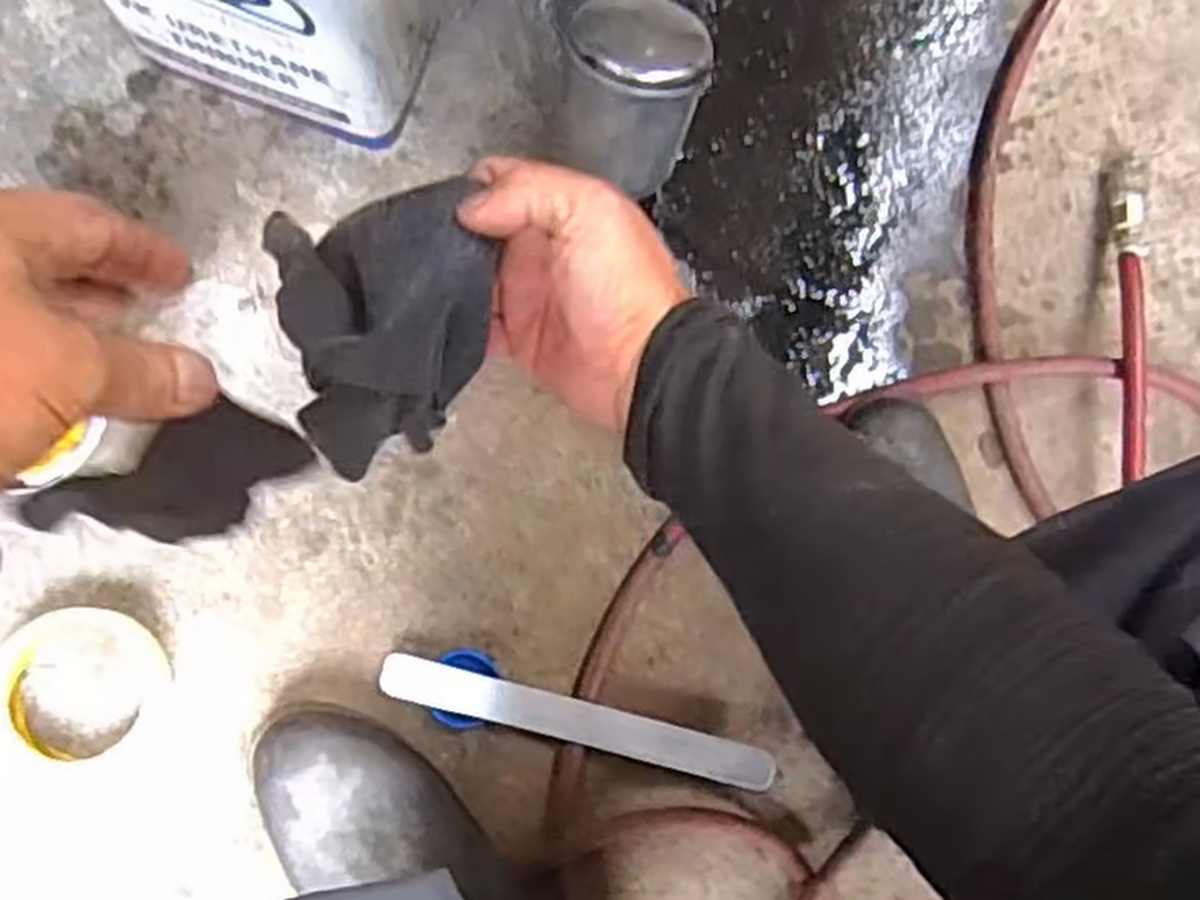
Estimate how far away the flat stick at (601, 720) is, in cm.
66.2
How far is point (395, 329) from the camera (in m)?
0.395
